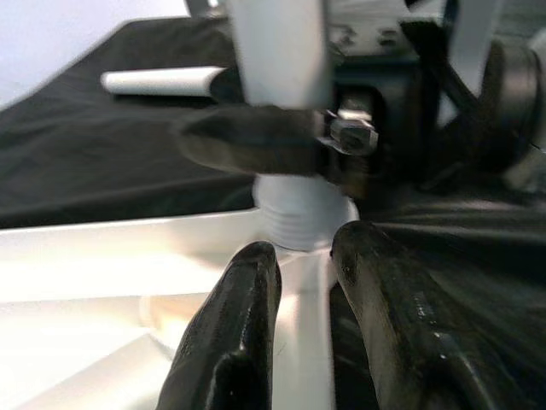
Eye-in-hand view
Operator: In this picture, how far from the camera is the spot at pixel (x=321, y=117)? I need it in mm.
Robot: roughly 108mm
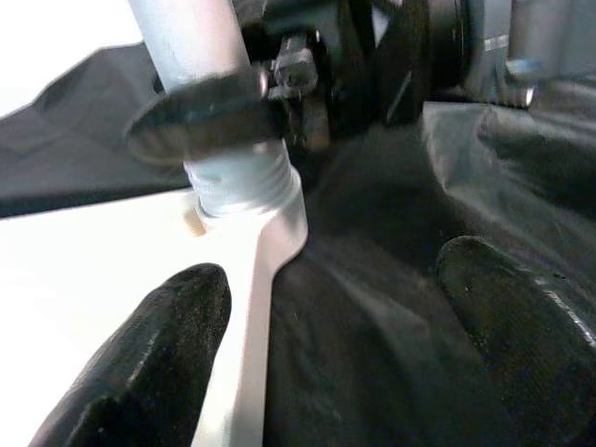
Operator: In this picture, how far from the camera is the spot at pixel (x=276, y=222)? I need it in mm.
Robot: roughly 189mm
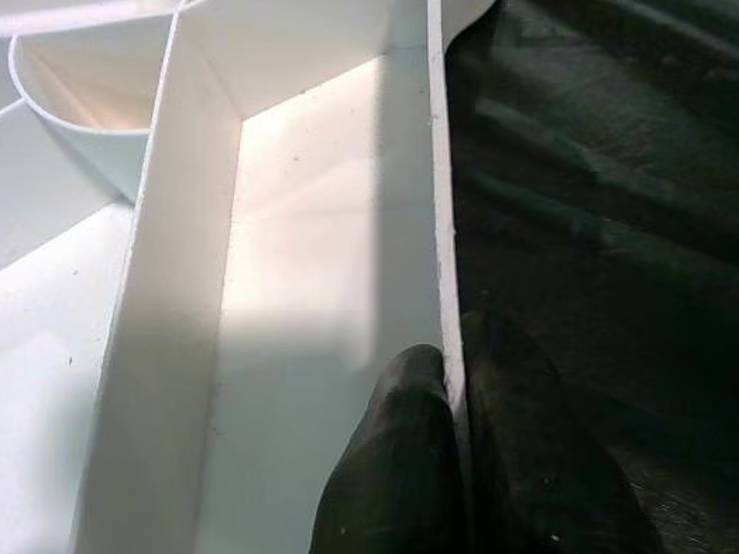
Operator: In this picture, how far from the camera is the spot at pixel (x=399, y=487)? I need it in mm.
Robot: roughly 60mm
